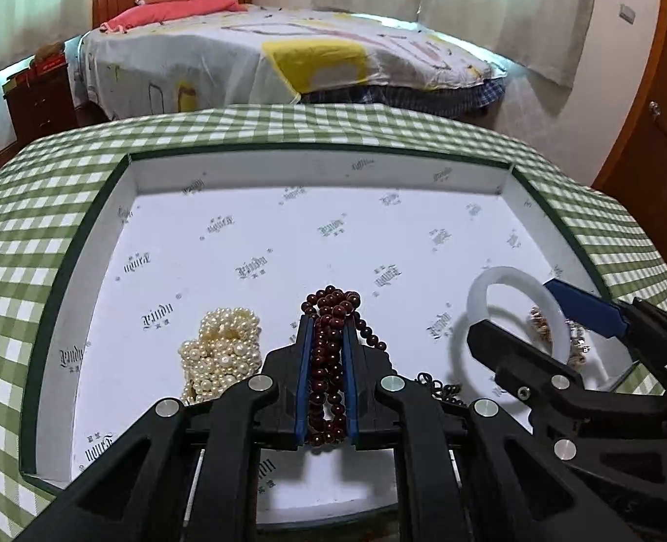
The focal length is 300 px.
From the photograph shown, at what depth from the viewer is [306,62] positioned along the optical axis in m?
0.370

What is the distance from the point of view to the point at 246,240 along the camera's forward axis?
17.8 centimetres

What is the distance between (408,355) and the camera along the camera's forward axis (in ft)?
0.475

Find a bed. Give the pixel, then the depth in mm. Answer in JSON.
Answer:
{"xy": [278, 48], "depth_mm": 334}

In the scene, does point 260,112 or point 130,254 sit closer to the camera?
point 130,254

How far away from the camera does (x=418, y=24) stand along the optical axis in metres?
1.230

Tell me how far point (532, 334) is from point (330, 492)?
0.150 m

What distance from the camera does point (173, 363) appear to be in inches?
4.84

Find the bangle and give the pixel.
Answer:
(484, 292)

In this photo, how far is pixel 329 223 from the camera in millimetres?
197

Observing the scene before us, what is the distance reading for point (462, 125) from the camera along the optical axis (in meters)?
0.426

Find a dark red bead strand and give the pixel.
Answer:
[330, 312]

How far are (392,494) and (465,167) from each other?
0.244 meters

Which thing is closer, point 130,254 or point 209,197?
point 130,254

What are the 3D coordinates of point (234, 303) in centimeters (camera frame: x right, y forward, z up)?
(-5.1, 15.0, -1.7)

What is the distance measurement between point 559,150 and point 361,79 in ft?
4.573

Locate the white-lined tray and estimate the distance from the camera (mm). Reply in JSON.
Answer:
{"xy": [83, 238], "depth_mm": 122}

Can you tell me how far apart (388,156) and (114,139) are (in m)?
0.289

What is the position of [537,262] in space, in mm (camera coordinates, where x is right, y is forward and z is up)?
(166, 205, 4)

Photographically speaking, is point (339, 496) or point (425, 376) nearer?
point (339, 496)

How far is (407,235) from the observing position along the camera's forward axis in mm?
201
